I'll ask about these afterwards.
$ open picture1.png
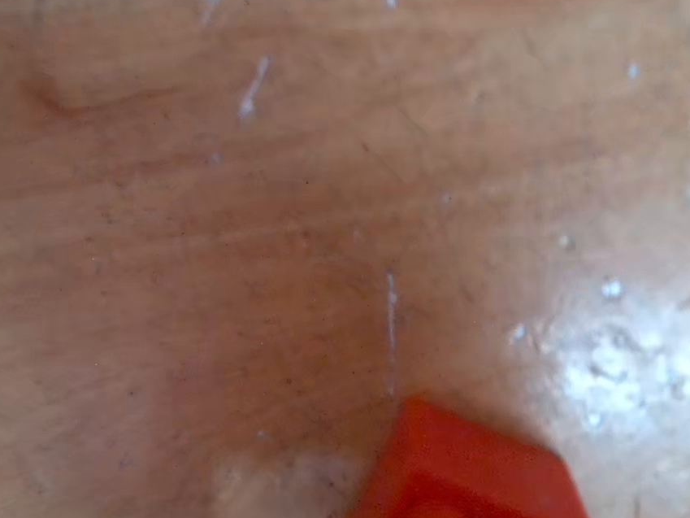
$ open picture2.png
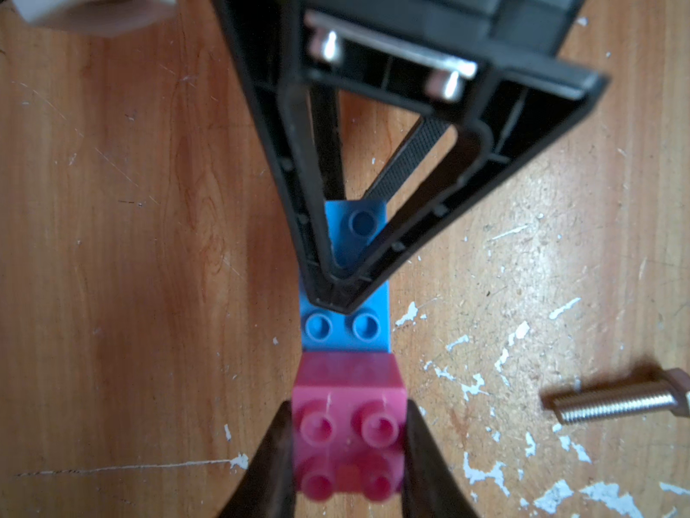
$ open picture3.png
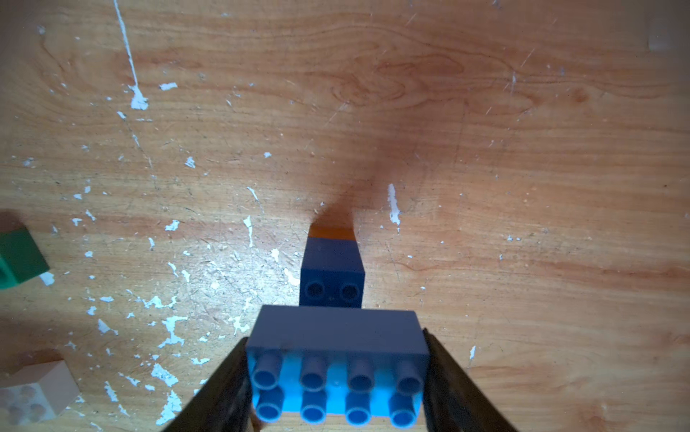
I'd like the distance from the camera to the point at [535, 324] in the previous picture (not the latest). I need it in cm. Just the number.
17.1
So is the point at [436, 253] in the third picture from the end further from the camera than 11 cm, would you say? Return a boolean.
False
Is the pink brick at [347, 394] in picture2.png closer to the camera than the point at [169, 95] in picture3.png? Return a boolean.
True
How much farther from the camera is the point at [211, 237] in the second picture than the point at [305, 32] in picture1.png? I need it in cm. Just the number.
10.3
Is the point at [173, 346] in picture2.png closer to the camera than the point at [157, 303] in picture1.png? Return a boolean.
False
